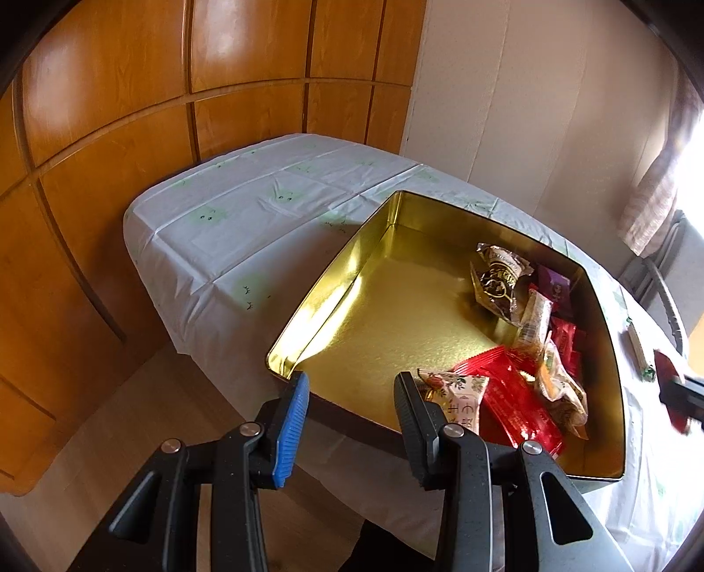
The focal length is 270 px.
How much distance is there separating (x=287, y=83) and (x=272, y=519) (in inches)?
45.82

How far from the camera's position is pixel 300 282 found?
0.25m

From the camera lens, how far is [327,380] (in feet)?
0.63

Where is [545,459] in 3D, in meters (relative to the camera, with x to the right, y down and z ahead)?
(0.059, 0.046, 0.056)

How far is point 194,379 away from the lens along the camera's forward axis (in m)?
0.69

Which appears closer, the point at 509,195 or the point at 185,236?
the point at 185,236

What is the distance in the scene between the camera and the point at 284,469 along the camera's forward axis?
2.78 inches

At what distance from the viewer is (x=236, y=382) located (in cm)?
20.0

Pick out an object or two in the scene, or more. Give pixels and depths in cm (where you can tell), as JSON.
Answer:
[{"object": "table", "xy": [247, 211], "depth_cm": 33.2}, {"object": "chair", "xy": [660, 291]}]

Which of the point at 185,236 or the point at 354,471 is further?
the point at 185,236

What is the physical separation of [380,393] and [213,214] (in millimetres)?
314

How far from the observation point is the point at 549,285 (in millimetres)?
256

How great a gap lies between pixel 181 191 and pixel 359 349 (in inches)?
16.49

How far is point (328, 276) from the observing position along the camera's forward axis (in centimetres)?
20.2

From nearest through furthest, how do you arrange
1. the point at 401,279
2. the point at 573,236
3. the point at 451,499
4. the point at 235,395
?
the point at 451,499 < the point at 235,395 < the point at 401,279 < the point at 573,236

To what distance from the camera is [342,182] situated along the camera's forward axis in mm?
411

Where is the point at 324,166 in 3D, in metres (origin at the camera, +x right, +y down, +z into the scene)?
(-0.047, -0.261, 0.455)

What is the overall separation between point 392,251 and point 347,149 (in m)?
0.39
